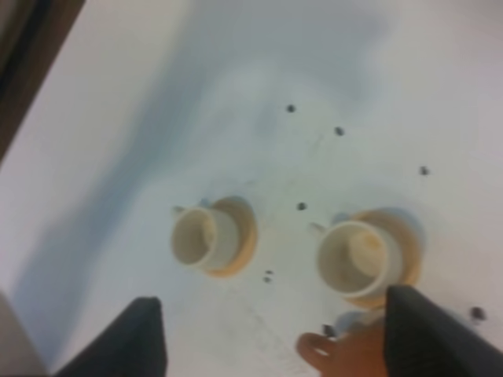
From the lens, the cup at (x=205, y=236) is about 455 mm away.
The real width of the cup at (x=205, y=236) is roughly 62 mm.
